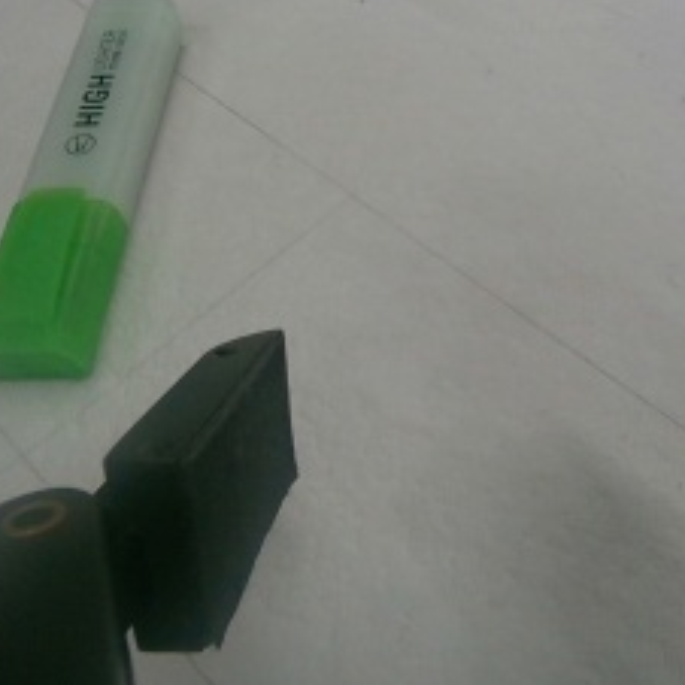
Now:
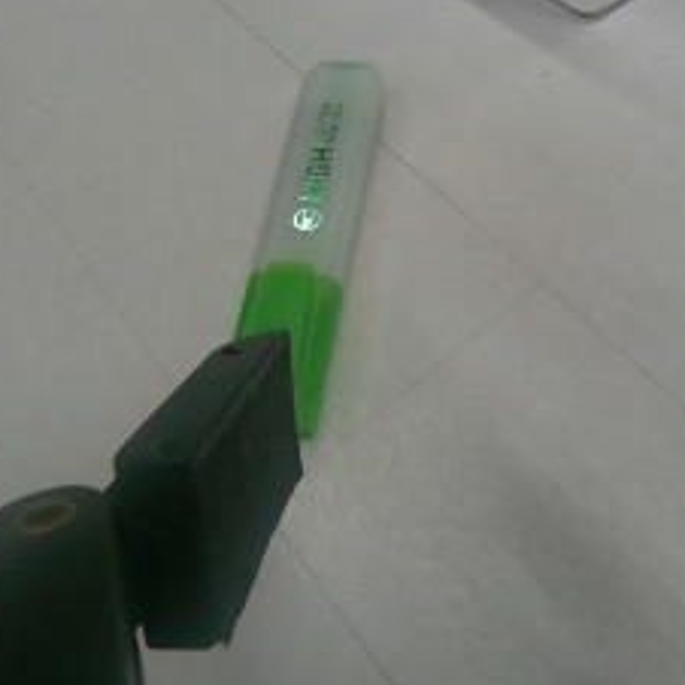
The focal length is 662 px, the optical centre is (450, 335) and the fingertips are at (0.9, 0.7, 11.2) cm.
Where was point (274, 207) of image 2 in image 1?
[44, 134]
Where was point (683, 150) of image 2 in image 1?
[504, 60]
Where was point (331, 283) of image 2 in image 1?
[110, 210]
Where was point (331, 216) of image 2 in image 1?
[111, 142]
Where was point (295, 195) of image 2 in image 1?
[68, 121]
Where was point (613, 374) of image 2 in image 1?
[431, 279]
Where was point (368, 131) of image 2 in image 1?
[160, 61]
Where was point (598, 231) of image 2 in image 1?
[414, 142]
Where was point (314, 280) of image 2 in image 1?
[85, 205]
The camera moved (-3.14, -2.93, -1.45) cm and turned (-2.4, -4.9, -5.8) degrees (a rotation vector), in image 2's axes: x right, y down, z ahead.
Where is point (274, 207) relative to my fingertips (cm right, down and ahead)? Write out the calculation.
Same point in image 1: (44, 134)
Lens distortion: small
With the camera's turn undone = (44, 134) rotated by (2.4, 4.9, 5.8) degrees = (136, 77)
Shift in x = 136 - 274 = -138 px
Pixels from centre = 136 - 450 = -314 px
Depth = (focal length * move right - pixels from centre * move ahead) / shift = (662 * (-3.14) - (-314) * (-1.45)) / (-138) = (-2078.68 - 455.3) / (-138) = -2533.98 / (-138) = 18.4 cm
Right of the camera = (x - centre x) * depth / focal length = (274 - 450) * 18.4 / 662 = -4.9 cm
Down from the camera = (y - centre y) * depth / focal length = (207 - 335) * 18.4 / 662 = -3.6 cm
Offset = (right, down, depth) - fingertips = (-4.9, -3.6, 18.4) - (0.9, 0.7, 11.2) = (-5.8, -4.3, 7.2) cm
Would closing now pinch that exact spot? no
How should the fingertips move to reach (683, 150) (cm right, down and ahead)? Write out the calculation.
Same point in image 1: (504, 60)
Lens distortion: small
With the camera's turn undone = (504, 60) rotated by (2.4, 4.9, 5.8) degrees = (593, 33)
Shift in y = 33 - 150 = -117 px
Pixels from centre = 33 - 335 = -302 px
Depth = (focal length * move down - pixels from centre * move ahead) / shift = (662 * (-2.93) - (-302) * (-1.45)) / (-117) = (-1939.66 - 437.9) / (-117) = -2377.56 / (-117) = 20.3 cm
Right of the camera = (x - centre x) * depth / focal length = (683 - 450) * 20.3 / 662 = 7.1 cm
Down from the camera = (y - centre y) * depth / focal length = (150 - 335) * 20.3 / 662 = -5.7 cm
Offset = (right, down, depth) - fingertips = (7.1, -5.7, 20.3) - (0.9, 0.7, 11.2) = (6.2, -6.4, 9.1) cm
Would closing now pinch that exact spot? no
